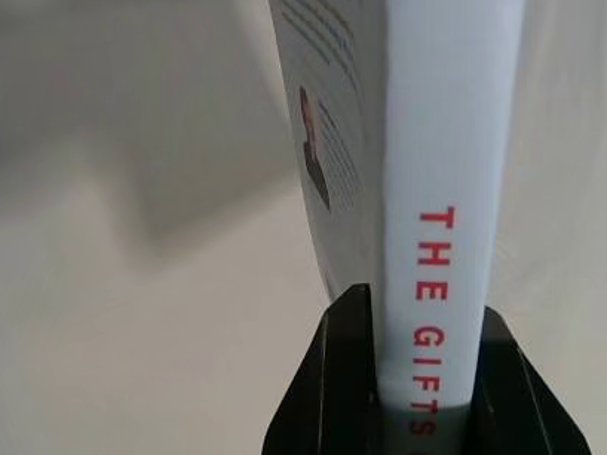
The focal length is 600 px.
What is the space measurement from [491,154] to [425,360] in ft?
0.08

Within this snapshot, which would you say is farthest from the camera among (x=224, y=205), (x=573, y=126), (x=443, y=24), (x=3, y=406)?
(x=573, y=126)

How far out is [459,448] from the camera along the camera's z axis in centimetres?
7.5

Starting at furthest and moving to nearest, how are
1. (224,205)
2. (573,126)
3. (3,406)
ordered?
(573,126), (224,205), (3,406)

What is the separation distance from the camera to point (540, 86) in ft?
1.65

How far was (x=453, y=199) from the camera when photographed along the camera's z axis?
6.1cm

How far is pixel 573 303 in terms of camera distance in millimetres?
529

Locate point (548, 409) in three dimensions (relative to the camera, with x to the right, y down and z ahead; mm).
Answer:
(29, 22, 69)

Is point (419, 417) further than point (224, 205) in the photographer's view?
No

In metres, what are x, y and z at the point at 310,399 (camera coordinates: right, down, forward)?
(0.001, 0.020, 0.072)

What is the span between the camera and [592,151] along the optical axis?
1.810 ft

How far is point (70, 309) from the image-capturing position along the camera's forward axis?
0.28 metres

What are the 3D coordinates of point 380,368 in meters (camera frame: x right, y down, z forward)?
(0.009, 0.017, 0.070)

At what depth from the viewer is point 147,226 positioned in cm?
29.9

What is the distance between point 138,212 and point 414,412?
24.4cm

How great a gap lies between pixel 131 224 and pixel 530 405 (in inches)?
9.87

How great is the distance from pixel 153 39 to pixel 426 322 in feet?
0.90

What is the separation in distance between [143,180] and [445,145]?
25.7cm

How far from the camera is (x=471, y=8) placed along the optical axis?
0.179 feet

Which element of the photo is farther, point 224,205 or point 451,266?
point 224,205

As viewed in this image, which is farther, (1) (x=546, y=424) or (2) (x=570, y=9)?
(2) (x=570, y=9)

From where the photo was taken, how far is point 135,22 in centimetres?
30.0

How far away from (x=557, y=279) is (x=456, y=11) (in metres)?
0.51
